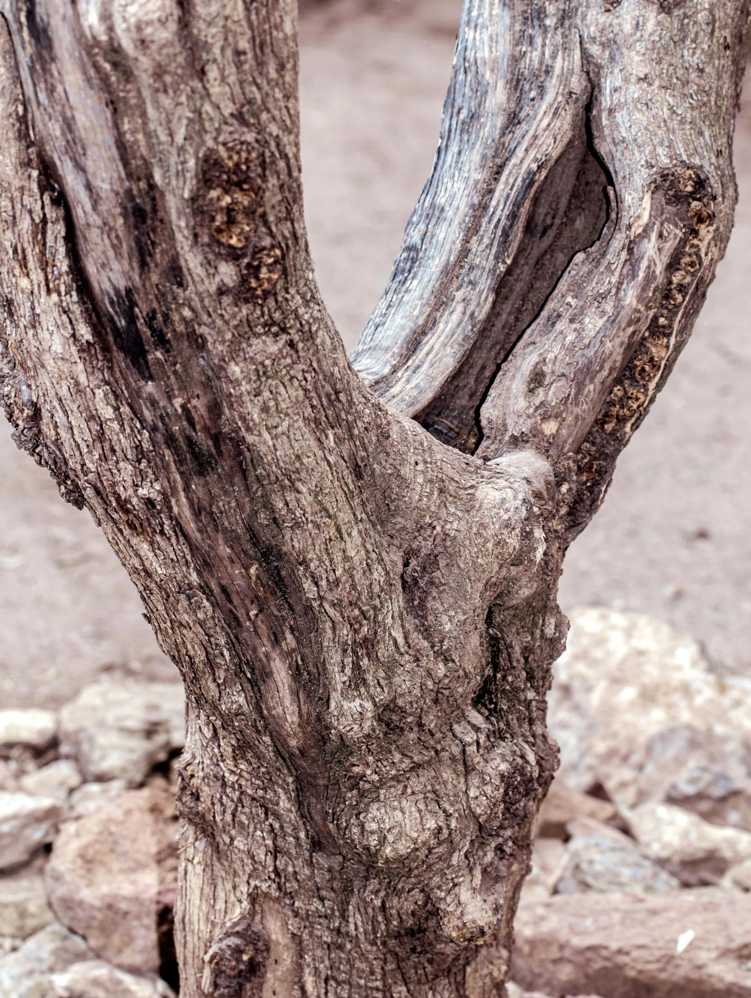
Is the rock at (119, 876) small enough across to fit a 3in opening? Yes or no?

no

how long is the thing, the vertical fissure in bark
Use inches.

approx. 9.2in

So how far away from us is the vertical fissure in bark in this picture? Use inches.

approx. 35.0in

